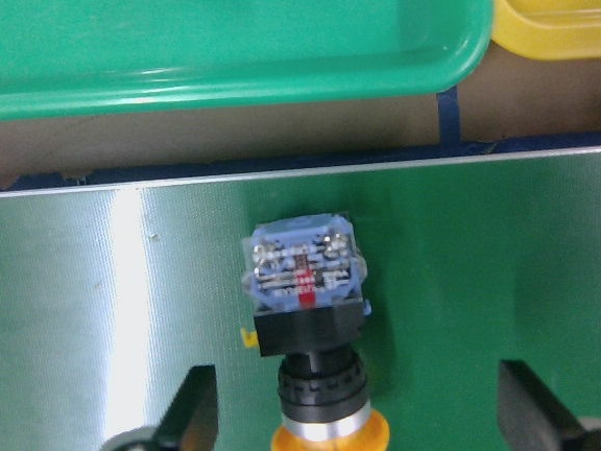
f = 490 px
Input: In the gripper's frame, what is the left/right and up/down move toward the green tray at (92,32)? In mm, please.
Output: left by 117 mm, then up by 127 mm
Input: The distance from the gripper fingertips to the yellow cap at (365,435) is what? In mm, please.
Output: 20 mm
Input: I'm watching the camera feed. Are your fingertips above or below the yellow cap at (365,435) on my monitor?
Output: above
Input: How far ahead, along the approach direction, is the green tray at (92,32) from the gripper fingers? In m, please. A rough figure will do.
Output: 0.08 m
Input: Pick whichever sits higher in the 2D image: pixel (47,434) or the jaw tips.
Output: the jaw tips
